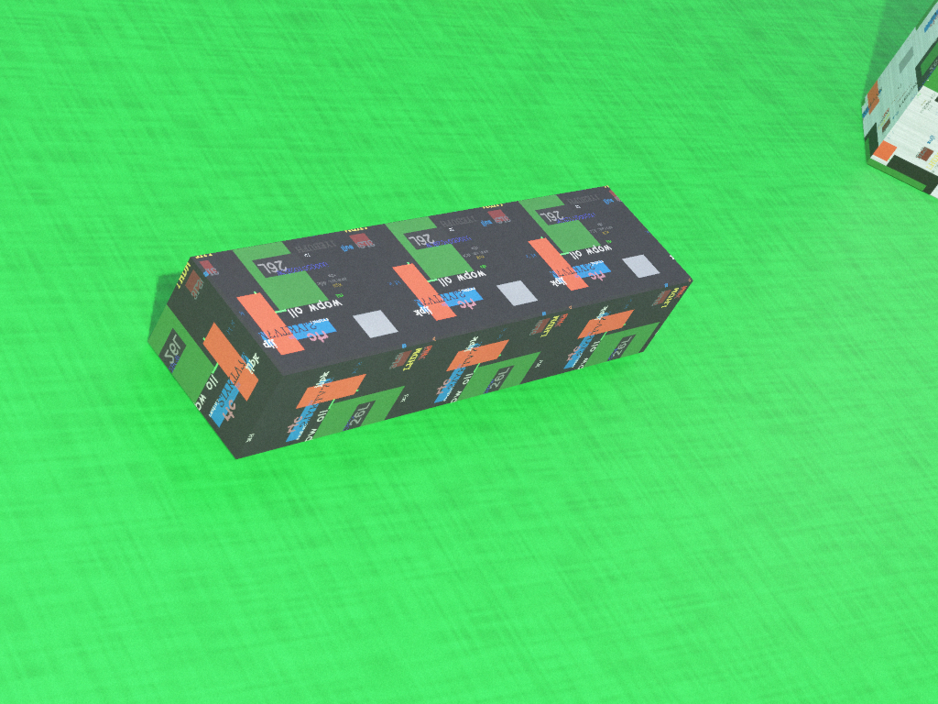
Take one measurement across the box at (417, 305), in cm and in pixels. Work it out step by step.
True size ≈ 5.9 cm
Endpoints: (396, 222), (444, 404)
Apparent size = √((444 - 396)² + (404 - 222)²) = 188 px
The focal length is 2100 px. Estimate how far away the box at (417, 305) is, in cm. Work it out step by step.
Distance = focal length × true size / apparent size = 2100 × 5.9 / 188 = 65.9 cm
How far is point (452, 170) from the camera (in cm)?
77.4
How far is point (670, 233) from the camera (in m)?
0.812
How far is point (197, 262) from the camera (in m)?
0.607
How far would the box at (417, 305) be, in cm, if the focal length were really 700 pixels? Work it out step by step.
Distance = focal length × true size / apparent size = 700 × 5.9 / 188 = 22.0 cm
